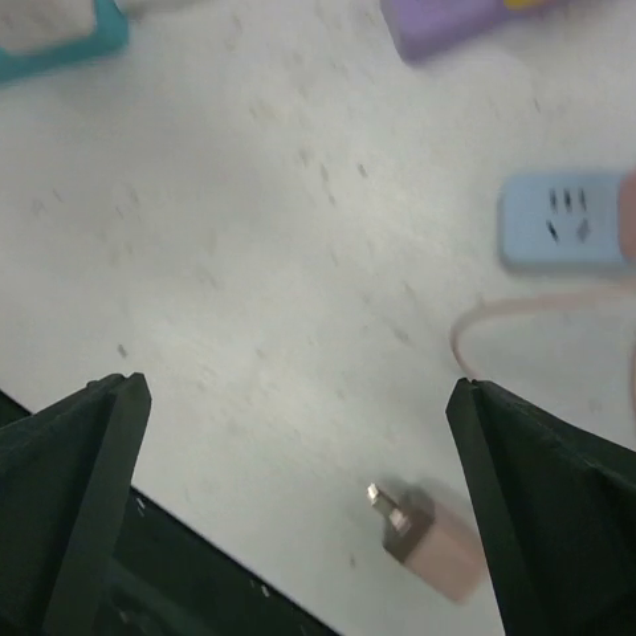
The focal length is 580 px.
Which way is the plug at (431, 542), left or right of the gripper jaws?
Answer: right
What is the forward (approach-axis) distance from the jaw tips to the purple power strip? Use cm.
Answer: 20.5
Is the purple power strip leftwards compared to the claw? Reply YES or NO.
Answer: NO
Looking down the gripper's axis, how far ahead of the tips is the plug at (431, 542)? Use cm.
Answer: 0.8
